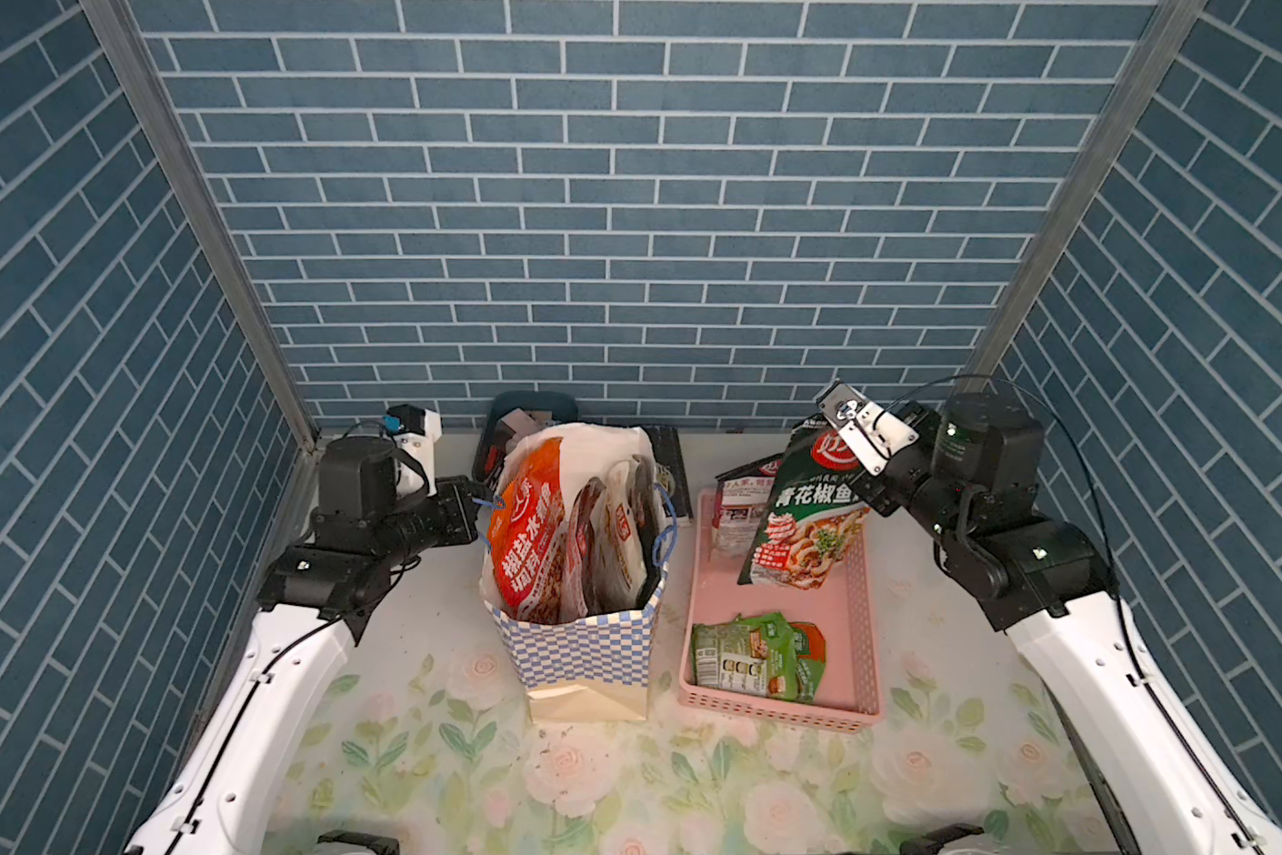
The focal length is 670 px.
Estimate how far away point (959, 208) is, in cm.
95.2
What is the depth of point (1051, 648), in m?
0.456
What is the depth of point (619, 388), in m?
1.210
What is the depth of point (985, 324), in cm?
110.4
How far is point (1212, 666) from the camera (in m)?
0.728
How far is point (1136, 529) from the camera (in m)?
0.839
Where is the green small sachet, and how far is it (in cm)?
(773, 655), 90.6 cm
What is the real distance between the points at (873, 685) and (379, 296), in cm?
91.4
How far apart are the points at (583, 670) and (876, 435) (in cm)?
43.1
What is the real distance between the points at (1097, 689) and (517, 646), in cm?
51.5
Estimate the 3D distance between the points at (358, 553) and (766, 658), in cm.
58.4
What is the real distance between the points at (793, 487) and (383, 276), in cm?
69.6
